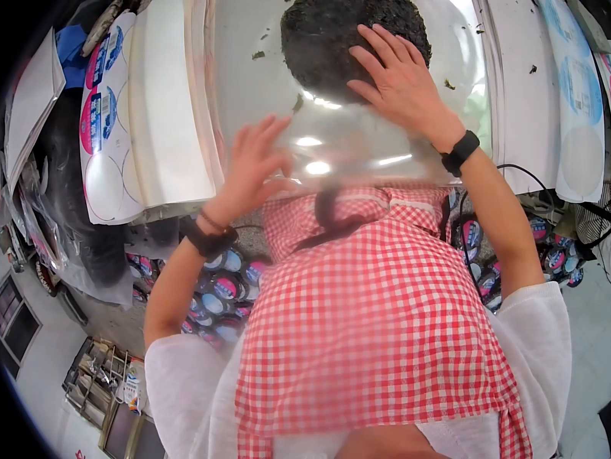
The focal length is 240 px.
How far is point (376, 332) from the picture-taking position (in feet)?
0.48

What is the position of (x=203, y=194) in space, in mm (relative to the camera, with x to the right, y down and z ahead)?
(-171, -57, 361)

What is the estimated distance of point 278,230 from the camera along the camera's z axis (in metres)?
0.38

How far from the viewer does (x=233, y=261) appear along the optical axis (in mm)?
1240

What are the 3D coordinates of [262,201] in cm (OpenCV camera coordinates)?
(-6.3, -4.0, 33.3)

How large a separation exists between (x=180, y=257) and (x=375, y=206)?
273mm

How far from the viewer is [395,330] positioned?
0.14 meters

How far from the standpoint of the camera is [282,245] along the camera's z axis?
348 mm

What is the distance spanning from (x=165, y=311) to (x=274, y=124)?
0.30 m

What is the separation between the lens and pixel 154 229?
575mm

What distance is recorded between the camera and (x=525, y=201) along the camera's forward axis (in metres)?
0.79

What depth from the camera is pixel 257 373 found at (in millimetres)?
155

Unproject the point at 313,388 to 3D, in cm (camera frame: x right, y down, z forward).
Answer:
(0.2, 10.7, 13.3)

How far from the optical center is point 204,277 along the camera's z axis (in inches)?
49.11
